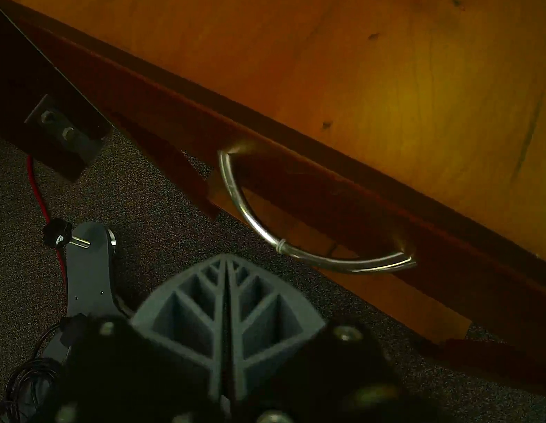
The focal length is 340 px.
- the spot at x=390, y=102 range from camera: 11 cm.
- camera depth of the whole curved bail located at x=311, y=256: 17 cm.
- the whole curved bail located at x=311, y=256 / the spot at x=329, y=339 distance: 9 cm.
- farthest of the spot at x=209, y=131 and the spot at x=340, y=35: The spot at x=209, y=131.
